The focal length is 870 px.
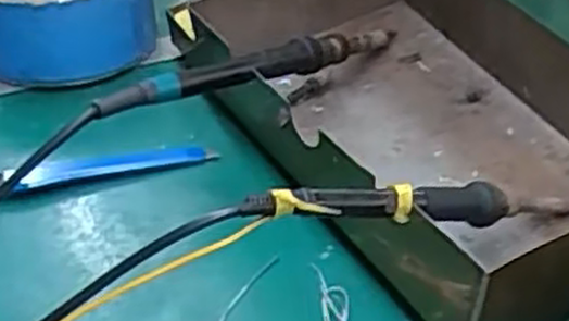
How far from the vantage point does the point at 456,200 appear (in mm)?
418

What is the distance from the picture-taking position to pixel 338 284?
44.9 cm

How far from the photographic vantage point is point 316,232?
47.2 centimetres

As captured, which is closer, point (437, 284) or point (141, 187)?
point (437, 284)

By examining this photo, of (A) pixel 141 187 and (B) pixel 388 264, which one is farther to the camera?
(A) pixel 141 187

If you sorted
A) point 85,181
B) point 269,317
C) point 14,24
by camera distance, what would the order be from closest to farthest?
1. point 269,317
2. point 85,181
3. point 14,24

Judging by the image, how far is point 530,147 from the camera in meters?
0.51

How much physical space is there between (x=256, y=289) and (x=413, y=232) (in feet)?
0.29

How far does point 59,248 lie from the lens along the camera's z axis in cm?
46.9

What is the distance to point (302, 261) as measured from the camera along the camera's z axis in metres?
0.46

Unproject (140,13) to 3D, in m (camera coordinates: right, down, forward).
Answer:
(-0.096, -0.098, 0.598)

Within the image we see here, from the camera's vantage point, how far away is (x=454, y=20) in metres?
0.57

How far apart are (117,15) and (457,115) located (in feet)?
0.73

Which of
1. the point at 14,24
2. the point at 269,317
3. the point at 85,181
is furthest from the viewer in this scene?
the point at 14,24

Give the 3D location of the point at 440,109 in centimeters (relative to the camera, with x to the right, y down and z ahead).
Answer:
(9.8, -3.2, 53.9)

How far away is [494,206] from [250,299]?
132 mm

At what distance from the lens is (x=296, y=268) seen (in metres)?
0.46

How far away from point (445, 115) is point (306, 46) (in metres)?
0.10

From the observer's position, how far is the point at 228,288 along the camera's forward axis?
0.45 meters

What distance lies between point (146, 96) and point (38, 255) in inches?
4.02

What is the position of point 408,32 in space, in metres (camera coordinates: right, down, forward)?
(0.085, -0.087, 0.591)

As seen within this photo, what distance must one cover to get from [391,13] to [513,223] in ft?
0.72

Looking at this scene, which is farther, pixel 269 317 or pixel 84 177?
pixel 84 177
